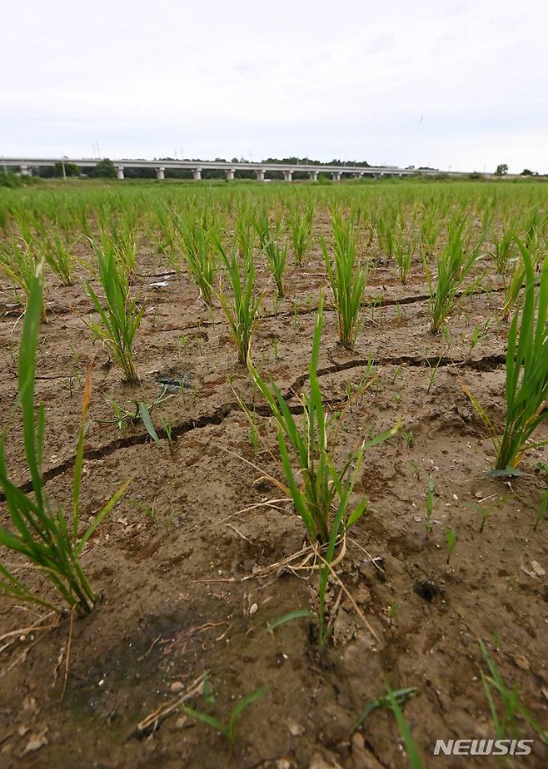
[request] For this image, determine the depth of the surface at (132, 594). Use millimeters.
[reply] around 421 millimeters
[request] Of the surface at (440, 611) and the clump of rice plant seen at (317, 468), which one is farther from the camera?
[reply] the clump of rice plant seen at (317, 468)
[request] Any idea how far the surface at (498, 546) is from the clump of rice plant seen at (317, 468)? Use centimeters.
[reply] around 18.1 centimeters
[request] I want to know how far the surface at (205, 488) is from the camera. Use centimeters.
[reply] around 53.0 centimeters
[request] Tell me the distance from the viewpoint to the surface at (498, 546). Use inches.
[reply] around 17.5 inches
